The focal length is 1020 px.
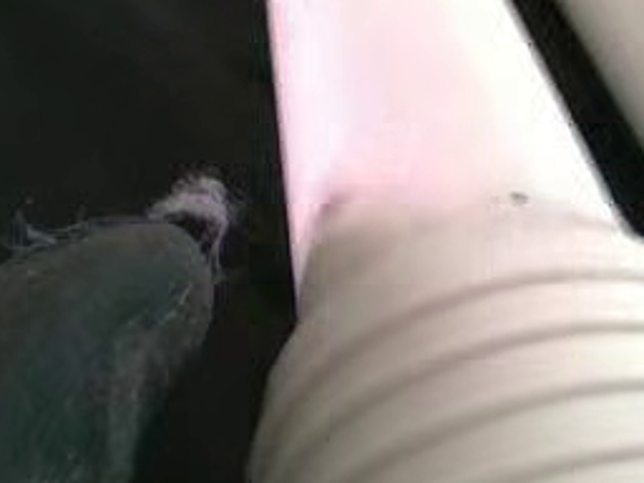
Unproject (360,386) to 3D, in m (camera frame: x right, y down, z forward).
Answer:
(0.003, 0.012, 0.085)

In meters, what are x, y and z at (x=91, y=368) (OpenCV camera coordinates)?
(-0.016, 0.009, 0.075)

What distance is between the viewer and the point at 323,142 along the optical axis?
0.403ft

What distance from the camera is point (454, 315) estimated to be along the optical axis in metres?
0.086

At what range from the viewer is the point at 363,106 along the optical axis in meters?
0.124

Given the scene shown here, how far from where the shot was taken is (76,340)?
0.075 meters

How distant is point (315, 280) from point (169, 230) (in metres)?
0.021

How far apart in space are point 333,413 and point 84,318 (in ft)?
0.072

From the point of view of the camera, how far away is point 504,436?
0.252ft

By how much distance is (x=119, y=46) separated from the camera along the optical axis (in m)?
0.190

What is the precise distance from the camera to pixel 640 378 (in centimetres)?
7.8

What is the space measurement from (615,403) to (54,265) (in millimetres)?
44

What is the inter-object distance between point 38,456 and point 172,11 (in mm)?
142

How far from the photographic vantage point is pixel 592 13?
0.520ft

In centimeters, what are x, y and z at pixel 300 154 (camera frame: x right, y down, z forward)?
(-0.2, -1.1, 12.5)

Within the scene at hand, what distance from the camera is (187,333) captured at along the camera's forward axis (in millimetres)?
92
